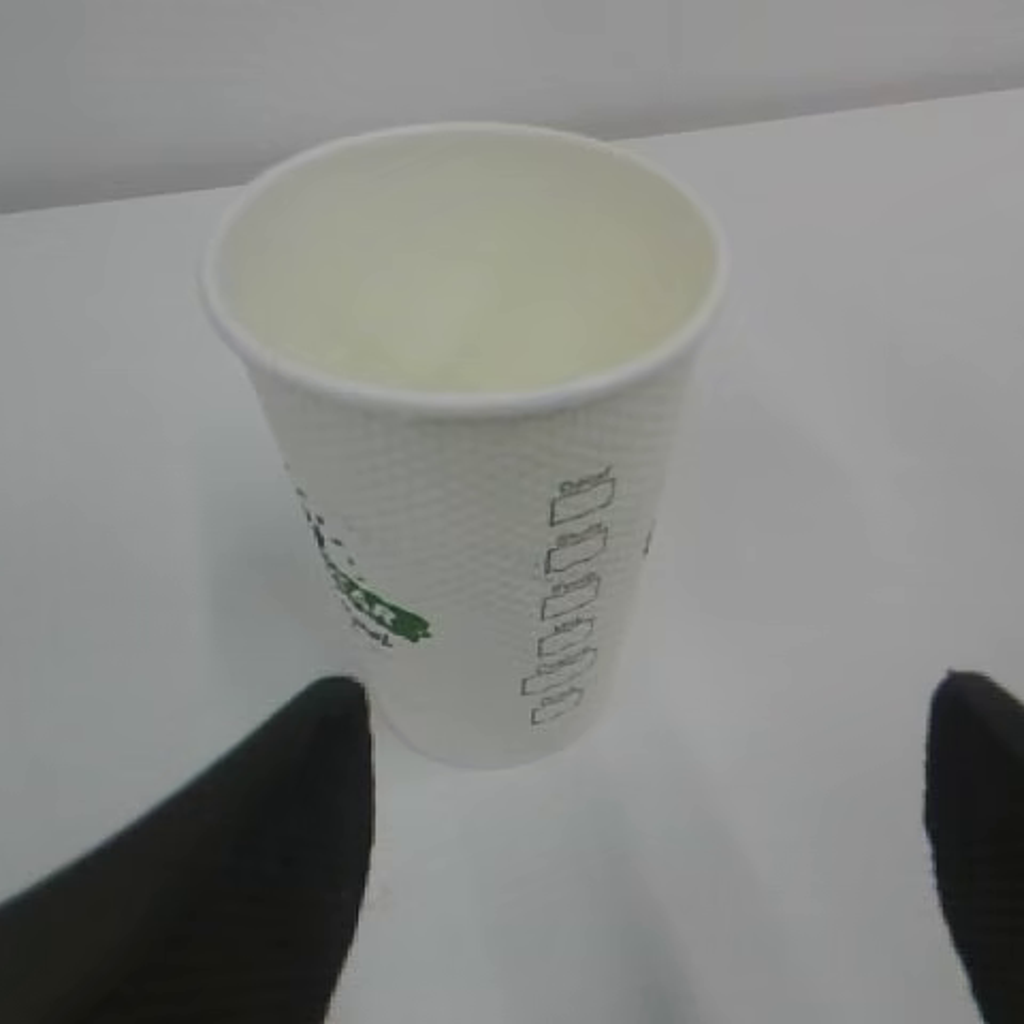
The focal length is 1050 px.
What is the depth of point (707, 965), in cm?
20.7
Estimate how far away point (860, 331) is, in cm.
37.0
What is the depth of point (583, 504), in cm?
17.0
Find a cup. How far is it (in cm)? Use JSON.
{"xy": [470, 427], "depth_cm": 14.7}
